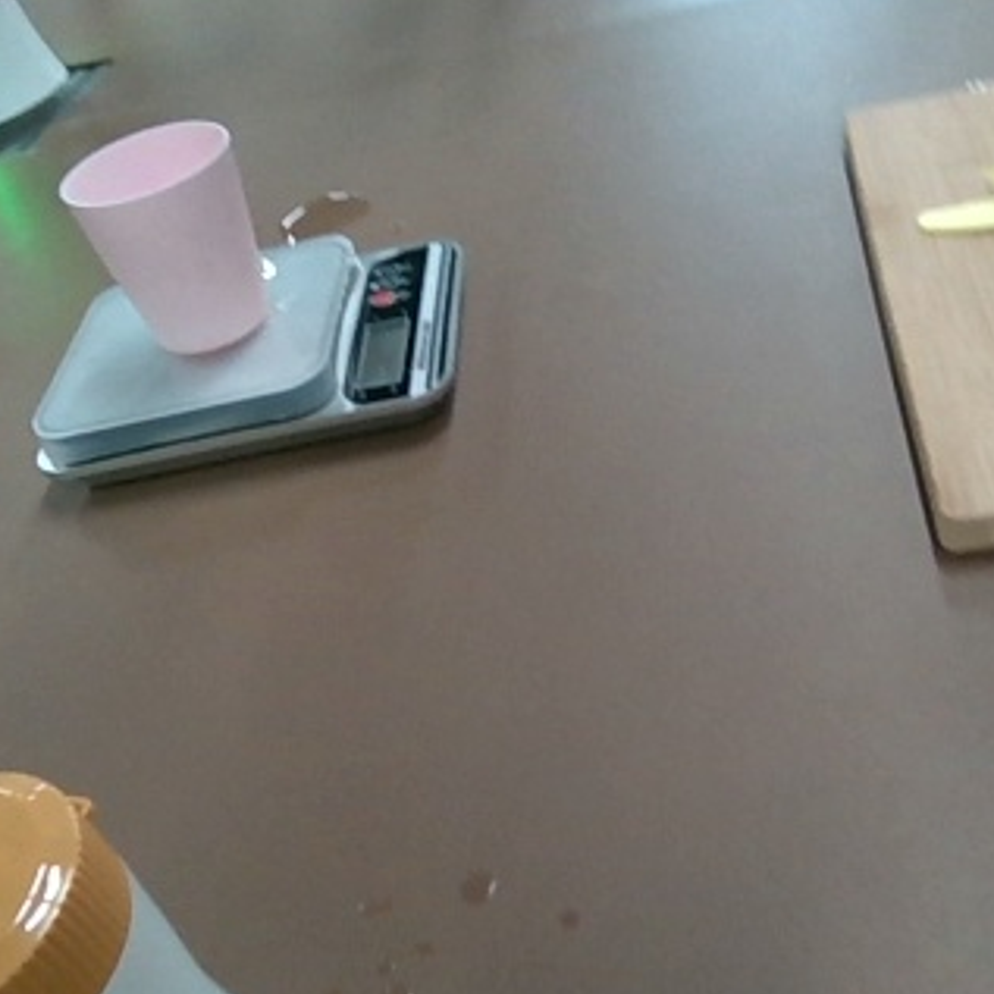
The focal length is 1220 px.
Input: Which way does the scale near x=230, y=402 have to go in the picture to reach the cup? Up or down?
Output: up
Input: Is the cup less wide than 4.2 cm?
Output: no
